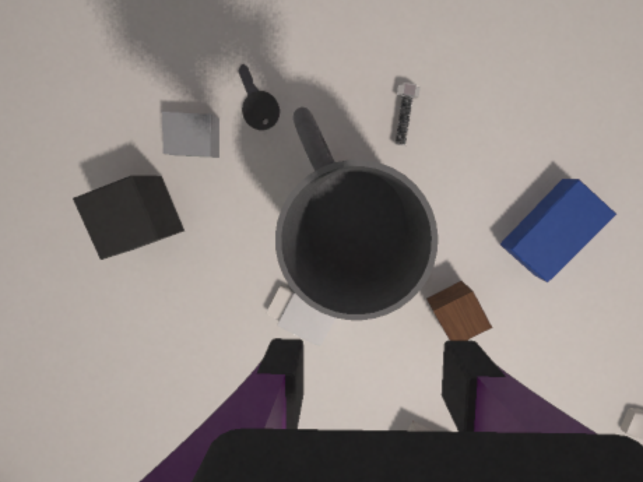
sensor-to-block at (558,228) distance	25.4 centimeters
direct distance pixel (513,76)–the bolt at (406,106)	7.4 centimeters
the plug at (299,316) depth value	28.8 centimeters
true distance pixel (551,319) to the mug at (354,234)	15.6 centimeters
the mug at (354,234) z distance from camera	28.3 centimeters
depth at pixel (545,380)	29.2 centimeters
